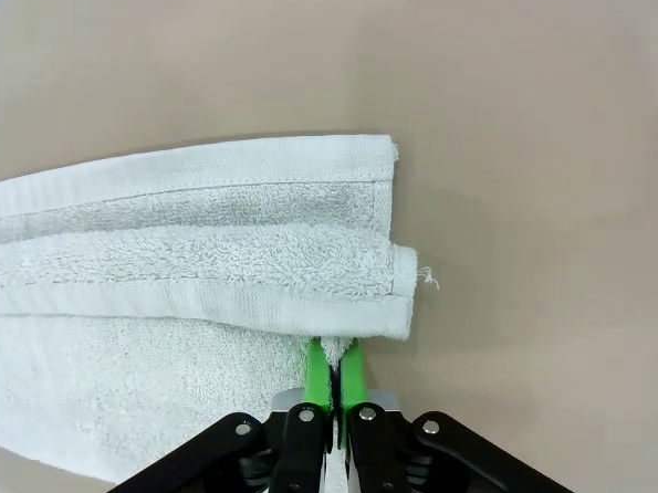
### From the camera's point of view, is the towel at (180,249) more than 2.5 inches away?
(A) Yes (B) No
(A)

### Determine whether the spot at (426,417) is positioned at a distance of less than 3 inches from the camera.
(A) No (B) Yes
(A)

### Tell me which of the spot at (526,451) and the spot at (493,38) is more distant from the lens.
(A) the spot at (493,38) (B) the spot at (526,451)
(B)

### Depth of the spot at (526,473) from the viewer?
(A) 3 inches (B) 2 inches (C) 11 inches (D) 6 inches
(A)

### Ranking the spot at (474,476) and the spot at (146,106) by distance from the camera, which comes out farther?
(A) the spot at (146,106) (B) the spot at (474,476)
(A)

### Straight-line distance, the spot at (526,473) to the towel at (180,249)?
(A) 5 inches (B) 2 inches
(A)

